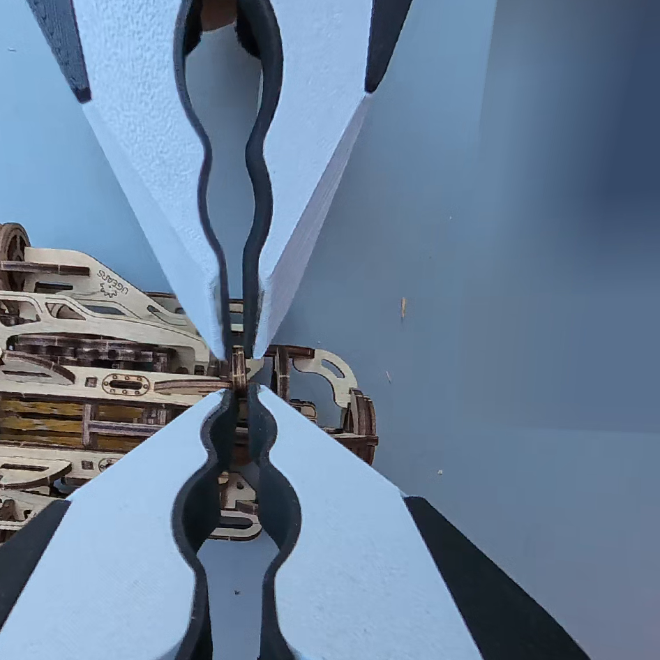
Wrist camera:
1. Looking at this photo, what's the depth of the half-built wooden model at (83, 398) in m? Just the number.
0.147
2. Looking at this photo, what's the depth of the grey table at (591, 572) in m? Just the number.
0.252
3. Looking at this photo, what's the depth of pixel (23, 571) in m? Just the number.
0.070
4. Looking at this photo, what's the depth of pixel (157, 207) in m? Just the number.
0.128
